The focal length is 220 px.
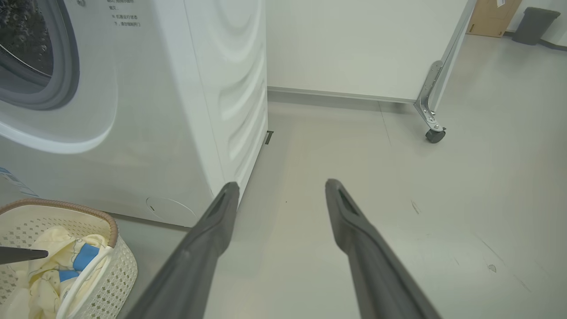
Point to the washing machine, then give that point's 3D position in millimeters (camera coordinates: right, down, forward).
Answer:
(177, 111), at (-130, -60, 271)

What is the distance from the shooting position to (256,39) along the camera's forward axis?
486 millimetres

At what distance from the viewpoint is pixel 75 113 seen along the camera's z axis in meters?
0.332

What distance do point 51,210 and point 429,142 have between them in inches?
41.98

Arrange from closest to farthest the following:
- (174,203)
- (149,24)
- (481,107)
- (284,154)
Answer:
(149,24) → (174,203) → (284,154) → (481,107)

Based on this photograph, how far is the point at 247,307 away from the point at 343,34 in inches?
33.10

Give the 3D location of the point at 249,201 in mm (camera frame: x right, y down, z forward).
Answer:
(-89, 110, 585)

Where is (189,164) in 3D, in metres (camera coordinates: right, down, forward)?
(-0.142, 0.007, 0.338)

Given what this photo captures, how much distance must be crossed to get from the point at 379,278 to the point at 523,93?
5.650ft

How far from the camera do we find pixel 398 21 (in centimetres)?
71.4

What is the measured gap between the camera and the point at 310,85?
0.904m

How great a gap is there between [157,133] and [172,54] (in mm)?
120

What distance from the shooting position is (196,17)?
0.828 feet

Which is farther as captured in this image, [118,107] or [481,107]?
[481,107]

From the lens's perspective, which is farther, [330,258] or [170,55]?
[330,258]

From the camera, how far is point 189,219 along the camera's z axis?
0.465 m

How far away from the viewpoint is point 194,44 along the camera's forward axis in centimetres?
26.0

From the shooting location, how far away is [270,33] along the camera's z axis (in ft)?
2.589
